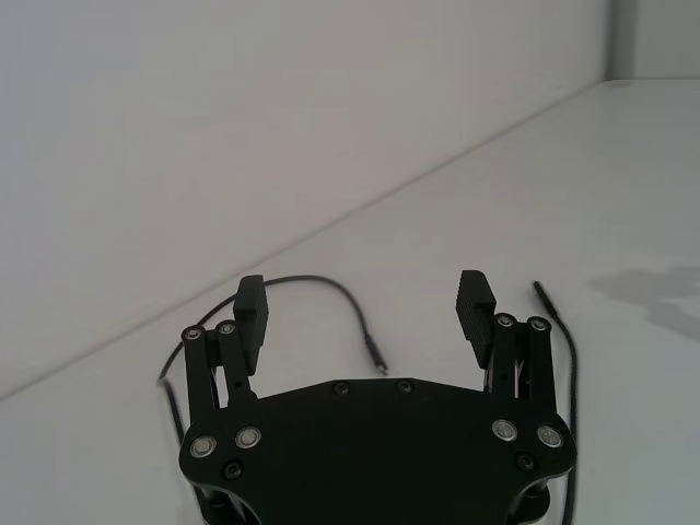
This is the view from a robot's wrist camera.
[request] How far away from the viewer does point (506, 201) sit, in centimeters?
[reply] 49.6 cm
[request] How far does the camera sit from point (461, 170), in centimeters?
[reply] 61.2 cm
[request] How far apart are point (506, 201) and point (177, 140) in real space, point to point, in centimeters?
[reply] 36.0 cm
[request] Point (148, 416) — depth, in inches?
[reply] 14.6 in
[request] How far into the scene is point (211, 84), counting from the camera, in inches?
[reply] 16.2 in
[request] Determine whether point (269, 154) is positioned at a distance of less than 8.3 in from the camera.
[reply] no
